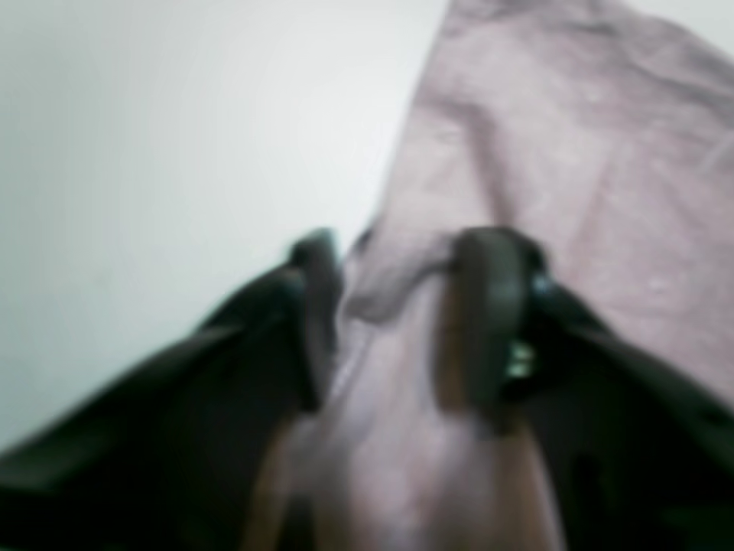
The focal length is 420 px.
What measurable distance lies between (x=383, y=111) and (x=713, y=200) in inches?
3.81

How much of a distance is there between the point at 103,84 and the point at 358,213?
0.324ft

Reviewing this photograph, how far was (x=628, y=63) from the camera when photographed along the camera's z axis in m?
0.111

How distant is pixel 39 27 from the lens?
0.499ft

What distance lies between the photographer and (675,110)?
0.357 ft

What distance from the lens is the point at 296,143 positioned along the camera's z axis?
0.131 metres

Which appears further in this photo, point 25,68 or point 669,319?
point 25,68

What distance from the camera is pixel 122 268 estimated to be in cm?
13.5

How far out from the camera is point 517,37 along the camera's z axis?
11.7cm

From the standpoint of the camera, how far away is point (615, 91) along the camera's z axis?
0.112 m

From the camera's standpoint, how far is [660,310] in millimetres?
105

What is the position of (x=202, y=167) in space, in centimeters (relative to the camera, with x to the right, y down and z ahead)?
(-5.1, -3.4, 13.5)

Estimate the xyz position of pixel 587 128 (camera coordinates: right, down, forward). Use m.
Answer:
(0.062, -0.042, 0.113)

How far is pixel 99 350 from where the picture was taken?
0.434 ft

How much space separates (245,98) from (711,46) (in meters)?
0.140

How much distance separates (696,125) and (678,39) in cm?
2.5

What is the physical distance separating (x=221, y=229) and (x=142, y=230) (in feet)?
0.084

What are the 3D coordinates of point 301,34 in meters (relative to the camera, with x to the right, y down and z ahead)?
(-0.021, -0.077, 0.135)

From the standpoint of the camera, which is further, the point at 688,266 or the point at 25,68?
the point at 25,68
